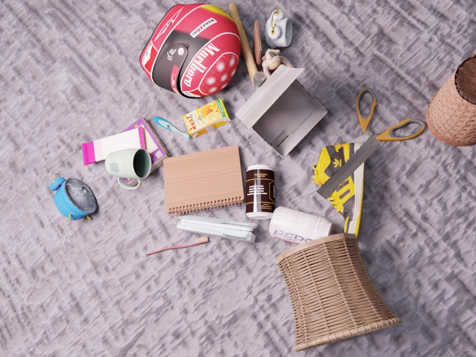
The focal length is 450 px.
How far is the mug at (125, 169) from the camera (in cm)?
122.7
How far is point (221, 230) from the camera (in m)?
1.12
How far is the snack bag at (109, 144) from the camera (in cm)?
128.7
